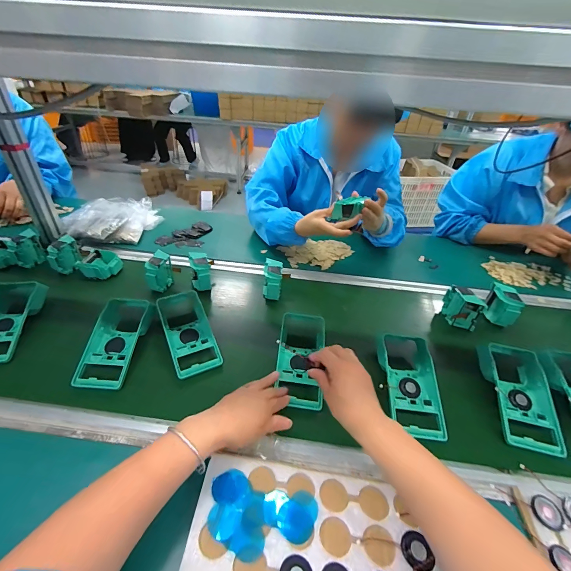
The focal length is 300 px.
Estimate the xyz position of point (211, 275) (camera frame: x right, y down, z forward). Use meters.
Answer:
(-0.179, -0.026, 0.727)

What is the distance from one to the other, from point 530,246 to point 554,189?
21.9 centimetres

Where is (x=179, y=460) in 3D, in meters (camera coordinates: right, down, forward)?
(-0.114, 0.188, 0.325)

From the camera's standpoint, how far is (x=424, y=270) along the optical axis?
87.4cm

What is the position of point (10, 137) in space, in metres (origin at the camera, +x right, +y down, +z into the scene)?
(-0.610, -0.328, 0.635)

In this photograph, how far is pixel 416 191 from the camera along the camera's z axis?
2.43m

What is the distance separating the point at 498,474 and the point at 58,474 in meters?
0.63

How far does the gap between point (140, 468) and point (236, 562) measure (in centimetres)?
13.9

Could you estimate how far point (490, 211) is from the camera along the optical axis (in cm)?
98.5

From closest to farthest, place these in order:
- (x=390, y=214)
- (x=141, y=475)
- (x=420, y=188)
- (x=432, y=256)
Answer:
(x=141, y=475) < (x=390, y=214) < (x=432, y=256) < (x=420, y=188)

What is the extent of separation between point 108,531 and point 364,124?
0.90 meters

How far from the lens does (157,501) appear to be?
31.0 cm

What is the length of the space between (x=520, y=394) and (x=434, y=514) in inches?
13.30

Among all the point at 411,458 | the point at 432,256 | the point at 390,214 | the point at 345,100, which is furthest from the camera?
the point at 432,256

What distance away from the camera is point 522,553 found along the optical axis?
256 millimetres

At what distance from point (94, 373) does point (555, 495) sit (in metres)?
0.69

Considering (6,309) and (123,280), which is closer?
(6,309)

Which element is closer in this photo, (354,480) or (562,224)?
(354,480)

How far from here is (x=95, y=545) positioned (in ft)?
0.88

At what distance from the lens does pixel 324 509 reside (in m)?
0.36

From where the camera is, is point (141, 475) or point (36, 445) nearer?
point (141, 475)

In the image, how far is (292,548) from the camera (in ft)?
1.09

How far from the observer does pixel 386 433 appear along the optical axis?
363mm
